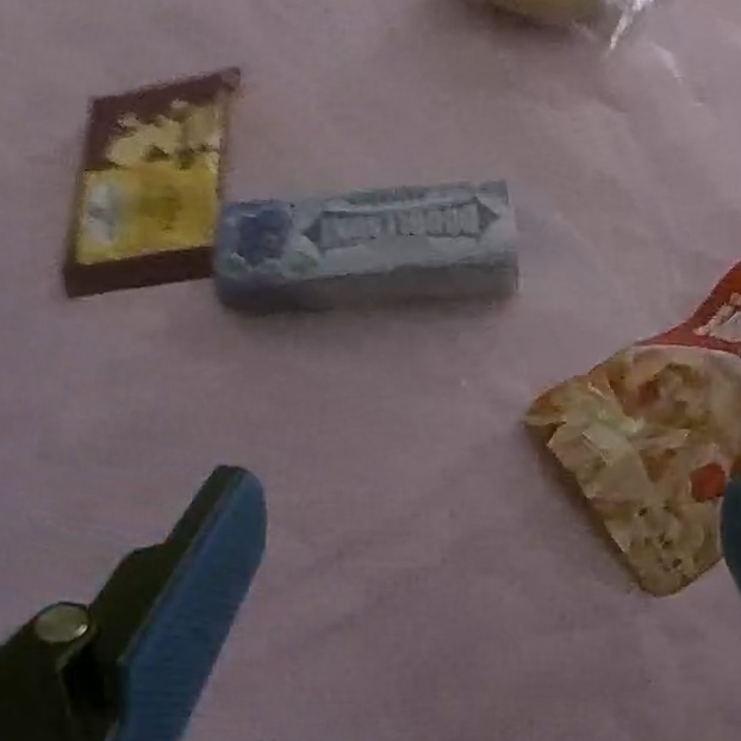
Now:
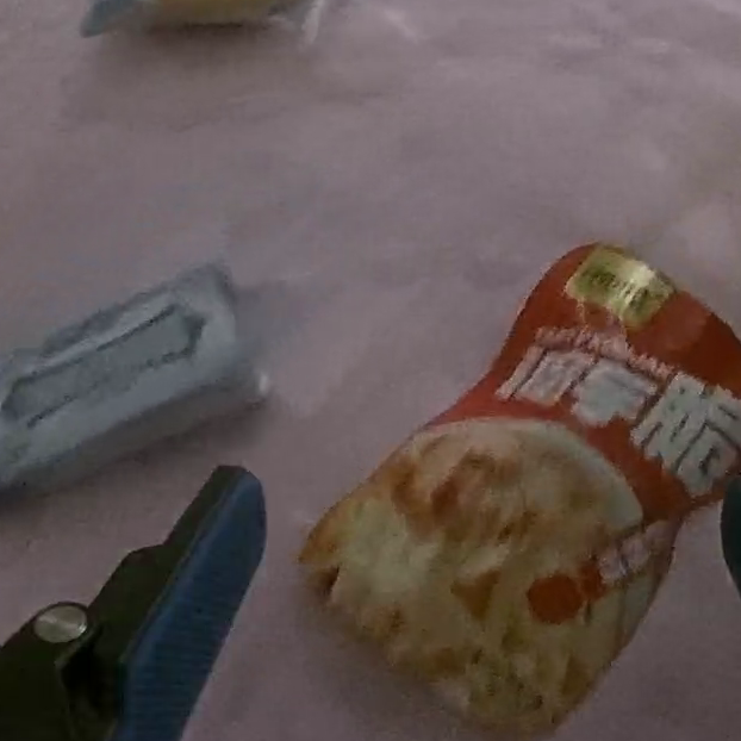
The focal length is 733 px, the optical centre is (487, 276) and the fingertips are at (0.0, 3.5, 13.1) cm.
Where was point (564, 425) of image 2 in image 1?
out of view
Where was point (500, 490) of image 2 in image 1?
[692, 390]
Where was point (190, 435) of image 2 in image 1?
[451, 299]
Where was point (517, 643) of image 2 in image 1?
[674, 509]
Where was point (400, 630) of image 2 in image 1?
[598, 476]
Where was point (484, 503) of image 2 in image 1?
[679, 397]
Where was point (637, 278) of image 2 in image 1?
out of view
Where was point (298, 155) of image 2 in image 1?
[573, 132]
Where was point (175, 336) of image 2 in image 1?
[470, 221]
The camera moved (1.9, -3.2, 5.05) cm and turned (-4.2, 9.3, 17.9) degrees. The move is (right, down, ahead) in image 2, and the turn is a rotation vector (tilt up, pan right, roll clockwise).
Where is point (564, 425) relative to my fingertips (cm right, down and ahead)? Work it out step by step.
Match in image 1: out of view, so can't triangulate
Depth by eye ≈ 12.8 cm
Right of the camera = (x - centre x) · depth / focal length = (564 - 487) · 12.8 / 733 = 1.3 cm
Down from the camera = (y - centre y) · depth / focal length = (425 - 276) · 12.8 / 733 = 2.6 cm
Offset = (right, down, depth) - fingertips = (1.3, 2.6, 12.8) - (0.0, 3.5, 13.1) = (1.3, -0.9, -0.3) cm
Between the fingers? yes
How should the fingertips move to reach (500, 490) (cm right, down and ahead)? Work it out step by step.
Match in image 1: (692, 390)
Lens distortion: small
Without the rotation = (692, 390) rotated by (4.2, -9.3, -17.9) degrees = (585, 286)
Disparity in y = 286 - 490 = -204 px
Pixels from centre = 286 - 276 = 10 px
Depth = (focal length · move down - pixels from centre · move ahead) / disparity = (733 · (-3.2) - 10 · 5.05) / (-204) = (-2345.6 - 50.5) / (-204) = -2396.1 / (-204) = 11.7 cm
Right of the camera = (x - centre x) · depth / focal length = (500 - 487) · 11.7 / 733 = 0.2 cm
Down from the camera = (y - centre y) · depth / focal length = (490 - 276) · 11.7 / 733 = 3.4 cm
Offset = (right, down, depth) - fingertips = (0.2, 3.4, 11.7) - (0.0, 3.5, 13.1) = (0.2, -0.1, -1.4) cm
Between the fingers? yes
